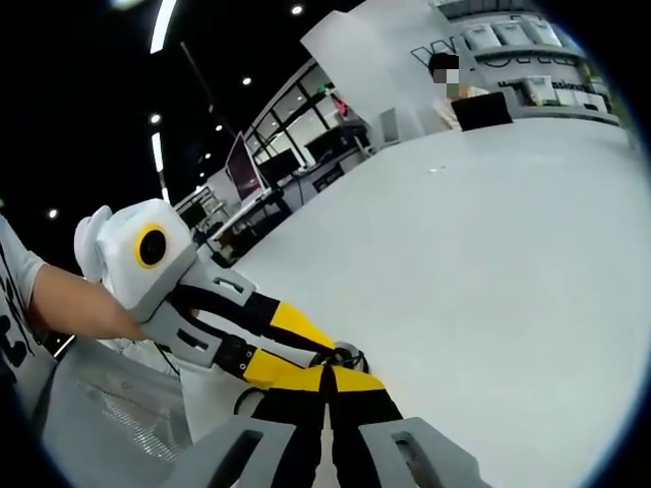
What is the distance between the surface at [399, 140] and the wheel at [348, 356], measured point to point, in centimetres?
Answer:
Around 211cm
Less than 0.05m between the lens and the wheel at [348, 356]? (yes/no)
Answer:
No
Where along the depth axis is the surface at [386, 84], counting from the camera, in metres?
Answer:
Around 1.65m
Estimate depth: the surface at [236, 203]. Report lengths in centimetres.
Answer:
Around 457cm
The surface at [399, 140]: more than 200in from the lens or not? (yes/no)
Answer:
No
